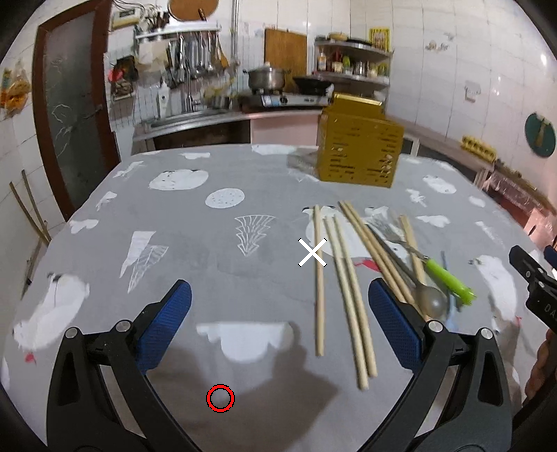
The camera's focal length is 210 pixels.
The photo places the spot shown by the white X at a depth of 242 millimetres.
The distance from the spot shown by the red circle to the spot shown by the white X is 179 millimetres.
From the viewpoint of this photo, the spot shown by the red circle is 112 millimetres away.
